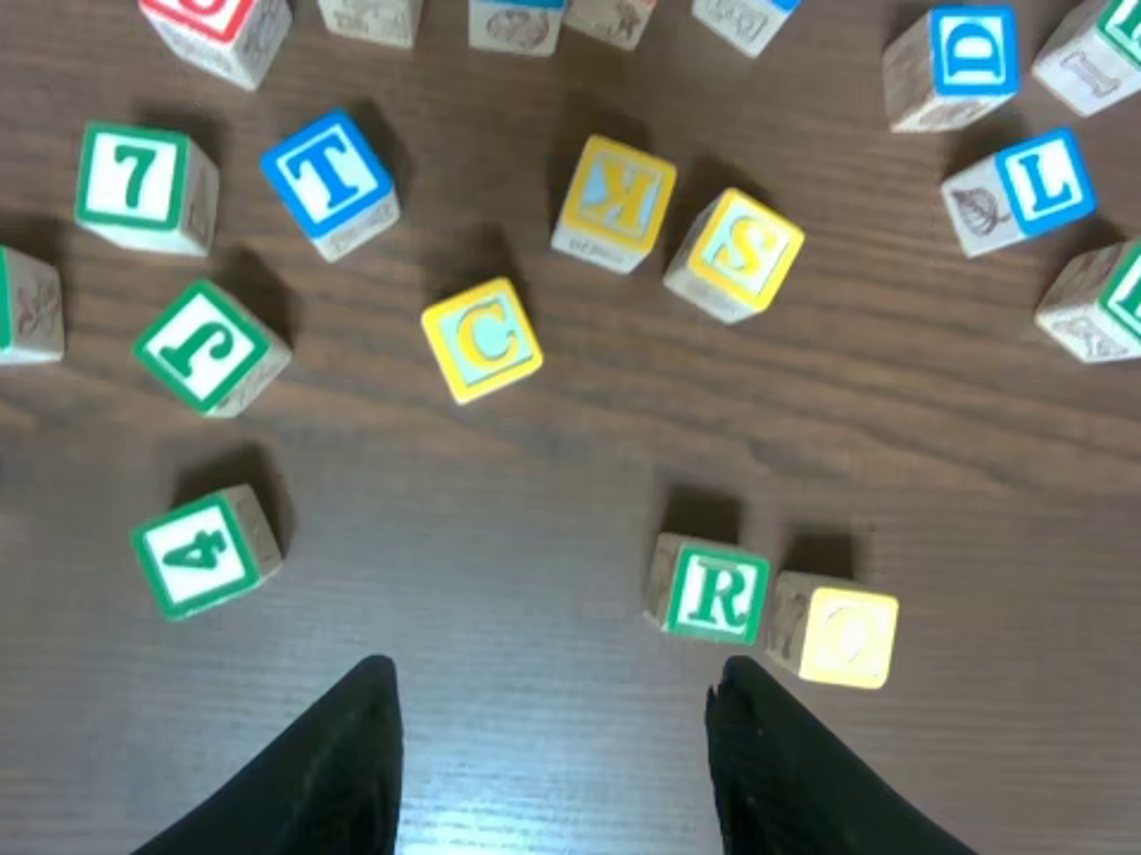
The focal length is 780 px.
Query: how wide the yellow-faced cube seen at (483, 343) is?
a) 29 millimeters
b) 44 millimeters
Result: a) 29 millimeters
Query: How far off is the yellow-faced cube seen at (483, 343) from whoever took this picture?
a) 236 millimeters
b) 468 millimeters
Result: a) 236 millimeters
